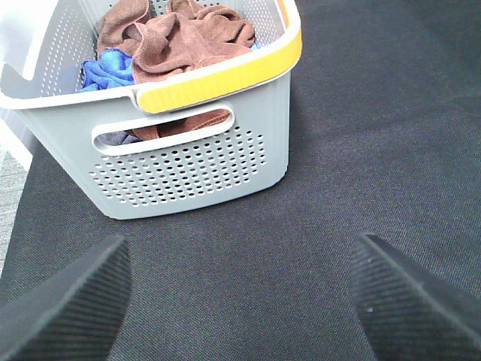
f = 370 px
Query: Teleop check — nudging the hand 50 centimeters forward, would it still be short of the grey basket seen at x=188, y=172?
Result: No
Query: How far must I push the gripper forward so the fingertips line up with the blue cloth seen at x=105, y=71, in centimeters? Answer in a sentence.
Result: In the gripper's forward direction, the gap from the tips to the blue cloth seen at x=105, y=71 measures 39.6 centimeters.
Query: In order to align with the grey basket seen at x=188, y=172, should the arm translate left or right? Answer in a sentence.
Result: In this image, the grey basket seen at x=188, y=172 sits on the gripper's left.
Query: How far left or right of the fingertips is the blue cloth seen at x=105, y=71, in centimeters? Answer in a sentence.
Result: The off-center distance of the blue cloth seen at x=105, y=71 from the gripper centerline is 16.8 centimeters left.
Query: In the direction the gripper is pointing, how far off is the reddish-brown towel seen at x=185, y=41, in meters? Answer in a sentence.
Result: Measured along the approach axis, the fingertips are short of the reddish-brown towel seen at x=185, y=41 by 0.427 meters.
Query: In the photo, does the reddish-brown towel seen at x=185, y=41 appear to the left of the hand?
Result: Yes
